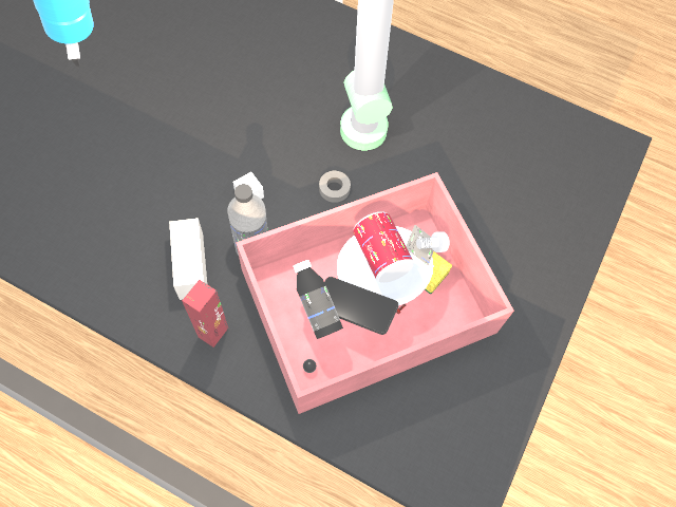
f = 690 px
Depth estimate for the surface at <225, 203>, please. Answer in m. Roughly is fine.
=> 1.4 m
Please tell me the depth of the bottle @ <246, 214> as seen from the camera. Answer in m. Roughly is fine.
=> 1.2 m
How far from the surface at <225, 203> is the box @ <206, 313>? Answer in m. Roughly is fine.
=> 0.3 m
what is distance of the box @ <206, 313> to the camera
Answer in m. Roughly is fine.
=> 1.1 m
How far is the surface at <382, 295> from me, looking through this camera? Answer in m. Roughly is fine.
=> 1.3 m
